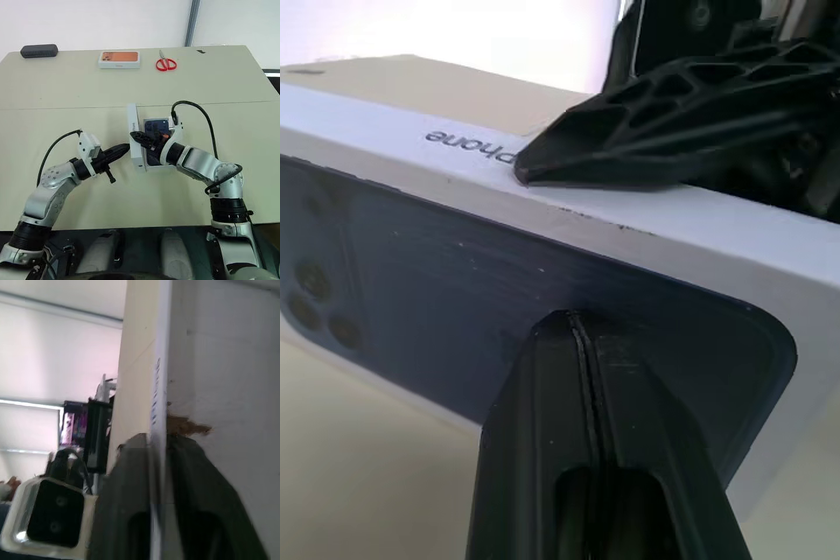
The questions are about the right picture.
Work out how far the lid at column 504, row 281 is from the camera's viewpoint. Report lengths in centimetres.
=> Around 10.7 centimetres
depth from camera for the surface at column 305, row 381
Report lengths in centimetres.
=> Around 16.7 centimetres
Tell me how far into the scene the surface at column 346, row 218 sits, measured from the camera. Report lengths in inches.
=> Around 4.8 inches
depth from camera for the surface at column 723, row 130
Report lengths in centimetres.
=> Around 9.9 centimetres
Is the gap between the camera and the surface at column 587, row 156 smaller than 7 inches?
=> Yes
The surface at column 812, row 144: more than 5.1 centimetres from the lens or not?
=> Yes
